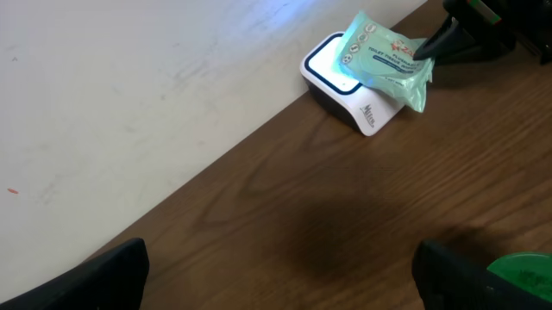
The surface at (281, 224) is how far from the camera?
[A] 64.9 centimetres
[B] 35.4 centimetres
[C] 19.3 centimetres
B
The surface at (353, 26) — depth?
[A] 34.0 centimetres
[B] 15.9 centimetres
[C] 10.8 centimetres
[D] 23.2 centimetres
A
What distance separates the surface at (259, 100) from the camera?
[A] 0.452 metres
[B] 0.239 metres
A
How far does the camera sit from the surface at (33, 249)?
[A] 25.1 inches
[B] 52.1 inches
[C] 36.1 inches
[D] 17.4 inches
D
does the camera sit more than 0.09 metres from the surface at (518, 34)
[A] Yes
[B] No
A
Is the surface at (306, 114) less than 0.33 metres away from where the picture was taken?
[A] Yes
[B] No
B
